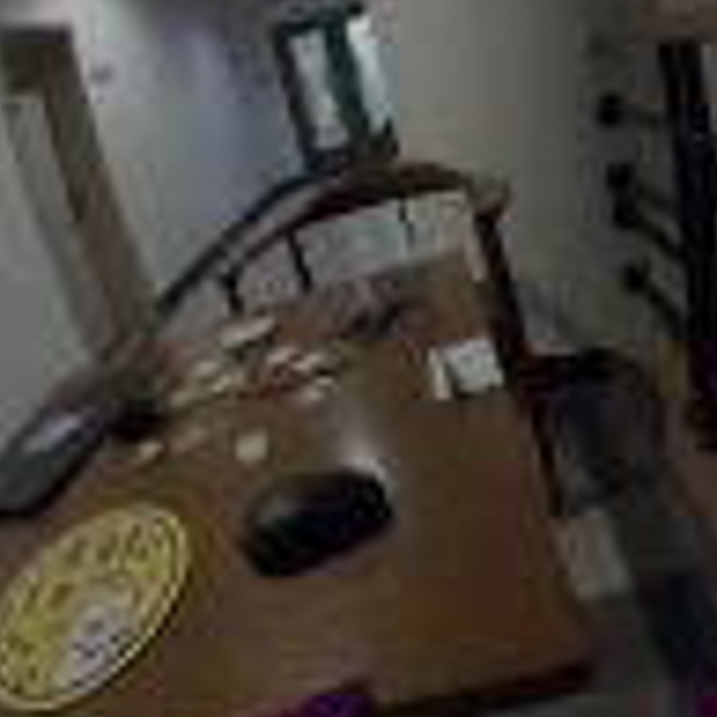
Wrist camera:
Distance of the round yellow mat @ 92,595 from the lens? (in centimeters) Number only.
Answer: 46.0
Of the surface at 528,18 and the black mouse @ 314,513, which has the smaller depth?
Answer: black mouse @ 314,513
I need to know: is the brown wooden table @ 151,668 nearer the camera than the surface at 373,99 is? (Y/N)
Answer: Y
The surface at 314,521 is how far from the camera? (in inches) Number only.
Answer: 16.6
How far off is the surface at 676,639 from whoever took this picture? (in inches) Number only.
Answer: 41.8
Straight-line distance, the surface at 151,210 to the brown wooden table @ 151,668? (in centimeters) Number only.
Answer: 433.3
